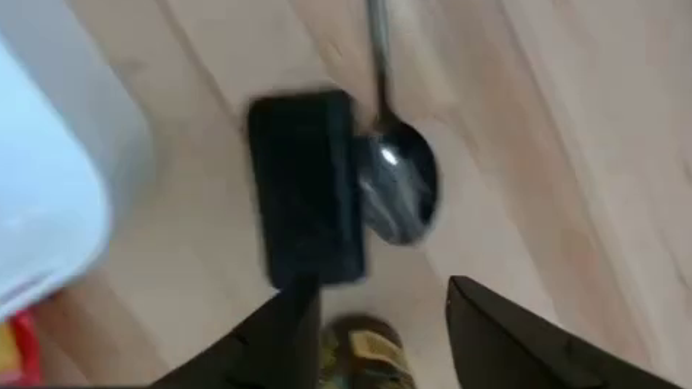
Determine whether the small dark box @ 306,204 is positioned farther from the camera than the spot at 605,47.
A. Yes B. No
B.
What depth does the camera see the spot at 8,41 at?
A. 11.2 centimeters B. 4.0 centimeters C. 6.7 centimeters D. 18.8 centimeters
D.
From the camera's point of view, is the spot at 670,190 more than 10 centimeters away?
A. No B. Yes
B.
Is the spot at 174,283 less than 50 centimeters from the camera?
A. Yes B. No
A.
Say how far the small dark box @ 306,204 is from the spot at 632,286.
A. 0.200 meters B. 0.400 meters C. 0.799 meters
A.
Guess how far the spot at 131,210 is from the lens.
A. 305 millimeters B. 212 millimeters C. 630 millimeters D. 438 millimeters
B.
